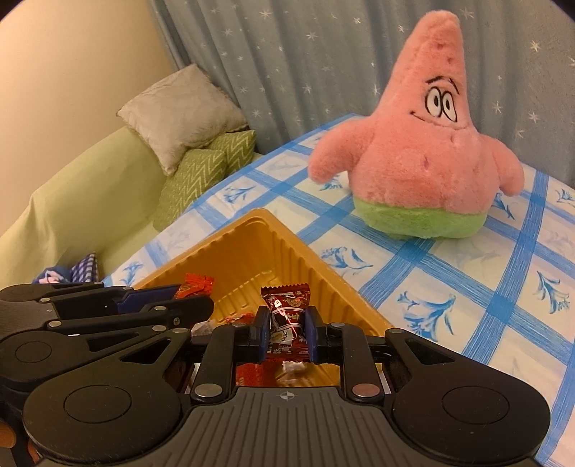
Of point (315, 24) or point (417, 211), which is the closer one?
point (417, 211)

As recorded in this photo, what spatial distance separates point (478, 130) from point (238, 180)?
53.0 cm

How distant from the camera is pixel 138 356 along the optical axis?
7.0 centimetres

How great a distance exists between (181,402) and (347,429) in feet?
0.125

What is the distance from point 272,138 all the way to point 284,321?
1.034 m

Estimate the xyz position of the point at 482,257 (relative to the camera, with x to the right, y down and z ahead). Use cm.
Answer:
(21.6, 0.9, 24.1)

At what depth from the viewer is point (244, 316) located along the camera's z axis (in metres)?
0.274

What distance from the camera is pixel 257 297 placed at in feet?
0.962

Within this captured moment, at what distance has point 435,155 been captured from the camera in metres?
0.189

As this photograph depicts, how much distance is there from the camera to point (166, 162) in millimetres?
928

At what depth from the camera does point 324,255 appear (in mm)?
306

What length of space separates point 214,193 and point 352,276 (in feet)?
1.021

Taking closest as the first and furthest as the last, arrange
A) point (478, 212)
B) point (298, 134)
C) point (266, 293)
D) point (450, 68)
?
point (266, 293), point (450, 68), point (478, 212), point (298, 134)

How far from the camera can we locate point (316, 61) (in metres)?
0.599

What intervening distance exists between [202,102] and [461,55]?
1.043 metres

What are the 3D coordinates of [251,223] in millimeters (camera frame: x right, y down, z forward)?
(-39, -28, 288)

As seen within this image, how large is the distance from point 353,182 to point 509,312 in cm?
21.1

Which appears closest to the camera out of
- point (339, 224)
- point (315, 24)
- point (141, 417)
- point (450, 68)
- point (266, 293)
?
point (141, 417)

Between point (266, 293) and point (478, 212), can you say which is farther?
point (478, 212)

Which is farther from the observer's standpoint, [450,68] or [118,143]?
[118,143]

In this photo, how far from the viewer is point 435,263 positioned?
256mm

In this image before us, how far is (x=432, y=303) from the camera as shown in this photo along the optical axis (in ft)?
0.744

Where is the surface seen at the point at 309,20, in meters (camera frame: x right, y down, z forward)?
(0.057, -0.585, 0.502)
